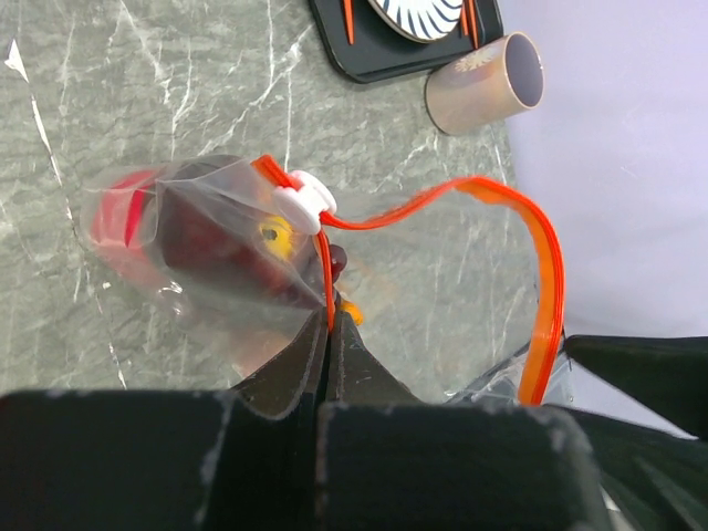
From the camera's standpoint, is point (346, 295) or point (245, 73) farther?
point (346, 295)

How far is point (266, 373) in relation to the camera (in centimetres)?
9.0

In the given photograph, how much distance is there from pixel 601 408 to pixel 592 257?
0.275m

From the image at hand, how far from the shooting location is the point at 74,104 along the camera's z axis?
310 mm

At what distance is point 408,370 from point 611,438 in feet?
1.158

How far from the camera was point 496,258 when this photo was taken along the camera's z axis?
0.638 meters

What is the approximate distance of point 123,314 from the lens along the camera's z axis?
326mm

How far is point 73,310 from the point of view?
0.306m

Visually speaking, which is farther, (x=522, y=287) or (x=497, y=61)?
(x=522, y=287)

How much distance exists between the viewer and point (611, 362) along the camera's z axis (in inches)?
8.10

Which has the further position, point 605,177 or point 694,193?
point 605,177

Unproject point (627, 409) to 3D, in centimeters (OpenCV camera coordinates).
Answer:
(45.7, 23.5, 71.1)

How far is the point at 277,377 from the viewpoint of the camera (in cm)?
8.7

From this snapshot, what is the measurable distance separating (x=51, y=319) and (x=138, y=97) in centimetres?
17.9

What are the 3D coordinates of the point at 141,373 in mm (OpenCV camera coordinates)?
(-163, 81, 332)

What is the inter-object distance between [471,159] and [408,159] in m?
0.131

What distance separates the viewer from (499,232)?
0.644 m
